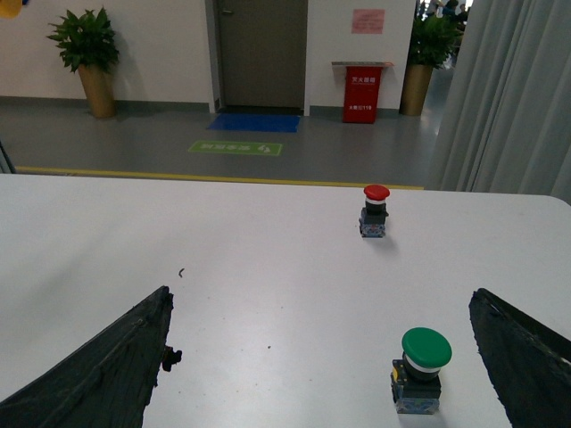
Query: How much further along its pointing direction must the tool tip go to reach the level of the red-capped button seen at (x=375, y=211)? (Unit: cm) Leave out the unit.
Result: 37.5
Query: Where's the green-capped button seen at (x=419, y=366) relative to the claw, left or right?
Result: right
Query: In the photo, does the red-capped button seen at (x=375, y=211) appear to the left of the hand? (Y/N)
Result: N
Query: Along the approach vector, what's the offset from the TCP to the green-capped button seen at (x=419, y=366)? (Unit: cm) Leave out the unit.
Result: 10.0
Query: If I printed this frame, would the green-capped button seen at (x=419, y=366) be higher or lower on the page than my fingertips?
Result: lower
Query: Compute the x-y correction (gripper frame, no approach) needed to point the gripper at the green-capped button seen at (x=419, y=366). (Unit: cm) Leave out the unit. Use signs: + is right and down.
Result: (9.3, 16.2)
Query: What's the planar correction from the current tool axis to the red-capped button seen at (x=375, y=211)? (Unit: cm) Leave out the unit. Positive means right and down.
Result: (12.0, 18.1)
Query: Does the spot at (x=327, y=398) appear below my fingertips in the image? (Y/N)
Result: Y
